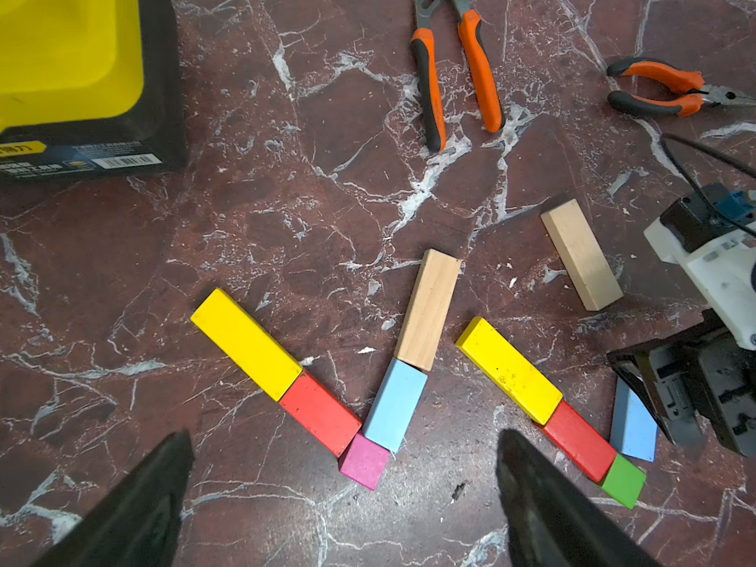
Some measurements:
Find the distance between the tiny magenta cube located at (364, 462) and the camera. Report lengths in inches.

Maybe 11.0 inches.

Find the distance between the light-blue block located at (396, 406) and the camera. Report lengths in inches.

Maybe 11.4 inches.

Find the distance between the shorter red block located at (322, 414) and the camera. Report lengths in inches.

Maybe 11.1 inches.

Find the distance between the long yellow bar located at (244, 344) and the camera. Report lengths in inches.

Maybe 11.2 inches.

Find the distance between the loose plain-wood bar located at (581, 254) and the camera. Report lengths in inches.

Maybe 12.8 inches.

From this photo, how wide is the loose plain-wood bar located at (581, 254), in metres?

Somewhere near 0.035 metres.

